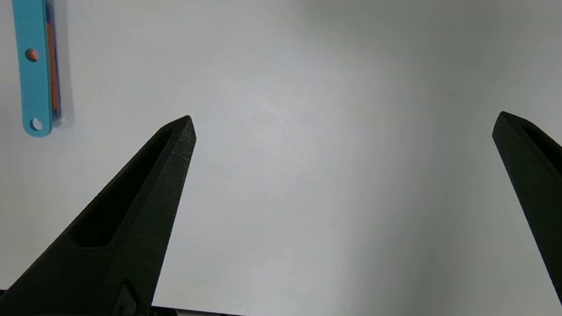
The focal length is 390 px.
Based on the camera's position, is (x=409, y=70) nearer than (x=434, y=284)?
Yes

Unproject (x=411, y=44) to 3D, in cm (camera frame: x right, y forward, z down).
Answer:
(9.0, 26.1, -7.8)

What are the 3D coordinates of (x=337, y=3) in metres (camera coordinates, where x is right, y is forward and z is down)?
(0.039, 0.259, -0.104)

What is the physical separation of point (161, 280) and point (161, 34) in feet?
0.668

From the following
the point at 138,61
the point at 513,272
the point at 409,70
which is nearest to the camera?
the point at 409,70

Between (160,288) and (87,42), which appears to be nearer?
(87,42)

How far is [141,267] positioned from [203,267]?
0.259 m

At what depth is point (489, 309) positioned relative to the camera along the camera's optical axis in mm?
324

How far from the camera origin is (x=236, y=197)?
0.313m

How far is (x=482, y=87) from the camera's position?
26.5 cm

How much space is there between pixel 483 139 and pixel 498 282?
0.127 m

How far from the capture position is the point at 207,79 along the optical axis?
28.5 cm

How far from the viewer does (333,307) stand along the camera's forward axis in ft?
1.110

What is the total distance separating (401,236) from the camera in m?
0.309

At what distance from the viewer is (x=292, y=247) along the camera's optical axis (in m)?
0.322

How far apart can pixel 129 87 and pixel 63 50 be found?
0.052 meters

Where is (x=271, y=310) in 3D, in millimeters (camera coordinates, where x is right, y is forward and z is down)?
(-8, 347, 132)

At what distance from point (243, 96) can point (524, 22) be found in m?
0.201

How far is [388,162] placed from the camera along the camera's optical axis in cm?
29.0

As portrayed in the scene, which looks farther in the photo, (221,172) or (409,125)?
(221,172)

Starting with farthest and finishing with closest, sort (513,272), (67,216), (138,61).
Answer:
1. (67,216)
2. (513,272)
3. (138,61)

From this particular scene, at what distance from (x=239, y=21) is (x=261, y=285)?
0.697 feet

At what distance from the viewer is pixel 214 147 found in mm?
301
